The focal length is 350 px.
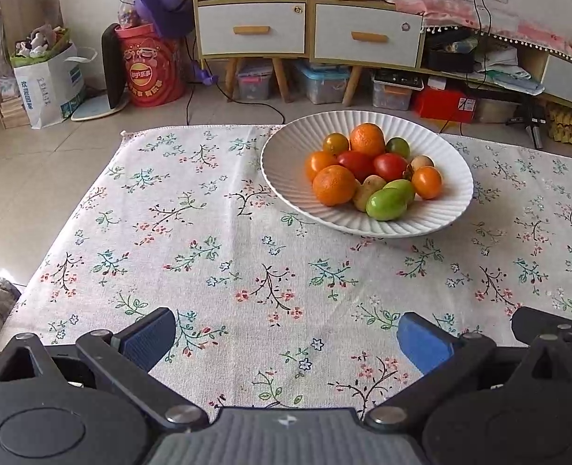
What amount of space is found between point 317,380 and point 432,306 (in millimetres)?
108

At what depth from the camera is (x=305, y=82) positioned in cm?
119.9

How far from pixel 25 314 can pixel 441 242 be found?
1.260ft

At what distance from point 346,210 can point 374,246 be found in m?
0.040

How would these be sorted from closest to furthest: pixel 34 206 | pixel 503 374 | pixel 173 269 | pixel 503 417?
pixel 503 417 → pixel 503 374 → pixel 173 269 → pixel 34 206

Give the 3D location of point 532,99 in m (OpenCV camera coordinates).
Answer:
(0.961, -0.519, 1.033)

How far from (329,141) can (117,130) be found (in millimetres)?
1059

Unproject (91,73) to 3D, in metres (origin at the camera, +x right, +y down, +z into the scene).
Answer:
(-0.881, -0.720, 1.280)

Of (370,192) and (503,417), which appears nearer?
(503,417)

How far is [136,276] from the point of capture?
0.908ft

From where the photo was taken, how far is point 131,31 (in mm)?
1022

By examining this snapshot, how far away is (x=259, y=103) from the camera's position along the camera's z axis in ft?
3.982

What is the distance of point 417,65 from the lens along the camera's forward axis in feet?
3.397

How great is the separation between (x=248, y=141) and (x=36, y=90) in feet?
4.193

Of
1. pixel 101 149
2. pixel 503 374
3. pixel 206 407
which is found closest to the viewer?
pixel 503 374

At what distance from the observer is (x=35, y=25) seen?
3.539ft

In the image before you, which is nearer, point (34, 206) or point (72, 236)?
point (72, 236)

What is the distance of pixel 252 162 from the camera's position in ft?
1.244

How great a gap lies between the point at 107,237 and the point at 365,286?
24.3cm

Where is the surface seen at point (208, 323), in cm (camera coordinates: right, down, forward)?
(-5.6, 6.6, 24.5)

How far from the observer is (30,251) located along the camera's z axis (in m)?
0.744

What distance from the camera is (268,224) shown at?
31.7 cm

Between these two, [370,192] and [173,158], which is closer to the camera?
[370,192]
